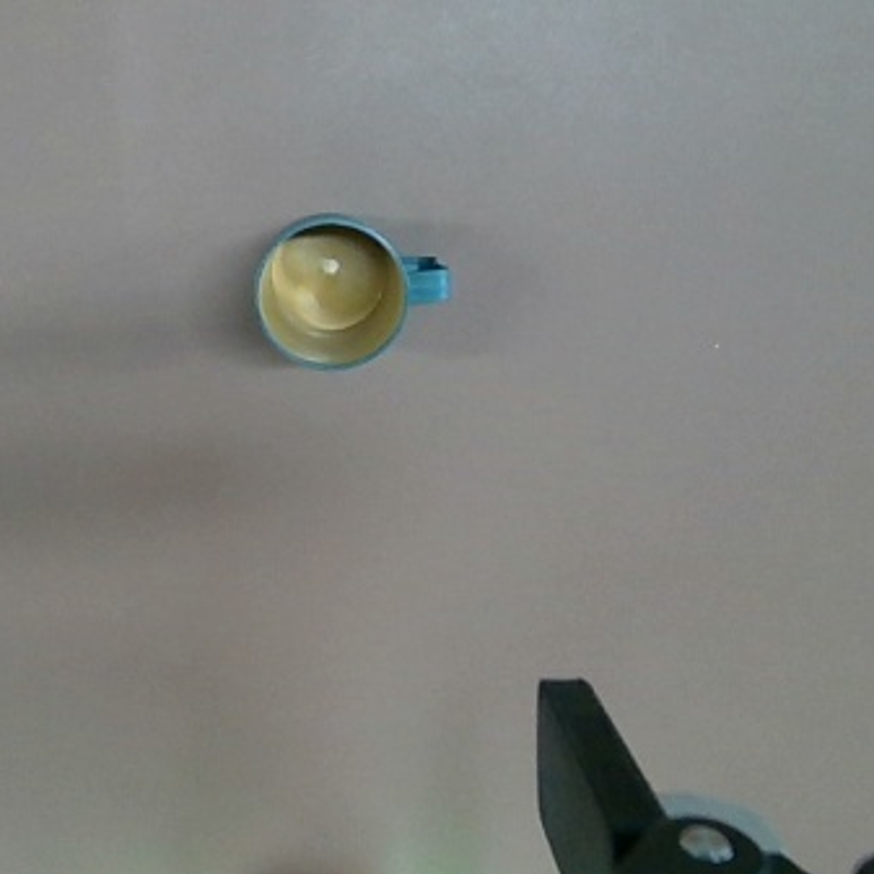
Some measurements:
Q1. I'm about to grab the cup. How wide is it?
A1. To fit around the cup, the fingers should spread 9.6 centimeters.

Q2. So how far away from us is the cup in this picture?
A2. The cup appears at a camera distance of 62.0 centimeters.

